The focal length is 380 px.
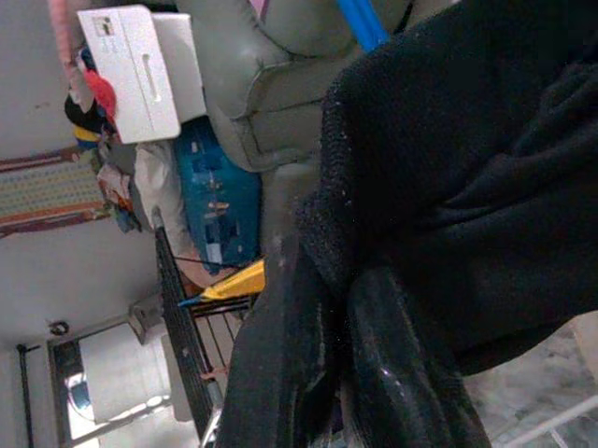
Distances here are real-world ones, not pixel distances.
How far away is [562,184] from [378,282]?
0.06 metres

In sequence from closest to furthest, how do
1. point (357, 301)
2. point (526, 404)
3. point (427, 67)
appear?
1. point (357, 301)
2. point (427, 67)
3. point (526, 404)

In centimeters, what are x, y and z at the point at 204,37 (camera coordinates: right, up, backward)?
(-27.7, 53.4, -107.3)

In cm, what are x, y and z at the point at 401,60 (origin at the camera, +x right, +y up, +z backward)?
(2.3, 3.8, -8.7)

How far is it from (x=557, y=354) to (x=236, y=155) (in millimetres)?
1020

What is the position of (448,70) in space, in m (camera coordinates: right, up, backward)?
(0.036, 0.038, -0.092)

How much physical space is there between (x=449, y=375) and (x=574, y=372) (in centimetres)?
112.3

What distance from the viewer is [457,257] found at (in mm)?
100

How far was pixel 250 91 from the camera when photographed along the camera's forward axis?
3.125 ft

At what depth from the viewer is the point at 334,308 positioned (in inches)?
2.74

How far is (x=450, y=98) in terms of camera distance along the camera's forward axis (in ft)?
0.30

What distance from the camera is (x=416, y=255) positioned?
98 millimetres

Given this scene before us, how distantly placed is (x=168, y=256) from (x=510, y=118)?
878 mm

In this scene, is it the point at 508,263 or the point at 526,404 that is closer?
the point at 508,263

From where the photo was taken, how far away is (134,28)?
3.348 ft

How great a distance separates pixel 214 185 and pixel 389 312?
1.19 m

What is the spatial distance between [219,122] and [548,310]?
1113mm

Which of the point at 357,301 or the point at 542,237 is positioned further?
the point at 542,237

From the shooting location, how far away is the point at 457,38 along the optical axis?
9.2cm

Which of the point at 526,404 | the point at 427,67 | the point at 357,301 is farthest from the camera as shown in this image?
the point at 526,404

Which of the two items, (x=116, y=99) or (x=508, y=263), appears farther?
(x=116, y=99)

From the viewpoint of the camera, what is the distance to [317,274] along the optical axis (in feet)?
0.23

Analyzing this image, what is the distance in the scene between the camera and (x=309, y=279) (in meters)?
0.07
